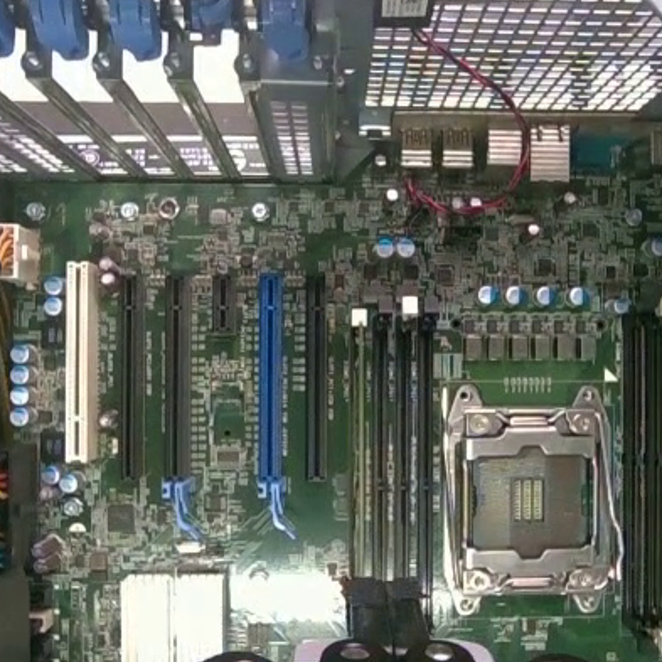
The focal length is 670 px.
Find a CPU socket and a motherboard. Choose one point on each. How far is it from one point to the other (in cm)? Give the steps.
CPU socket: pixel (529, 512), depth ≈ 30.0 cm
Motherboard: pixel (293, 391), depth ≈ 30.1 cm
Offset in the image plane ≈ 12.0 cm
Depth offset = 30.1 - 30.0 = 0.1 cm
Distance = √(offset in the image plane² + depth offset²) = √(12.0² + 0.1²) = 12.0 cm
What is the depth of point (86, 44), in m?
0.187
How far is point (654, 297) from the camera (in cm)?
29.5
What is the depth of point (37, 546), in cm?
28.5
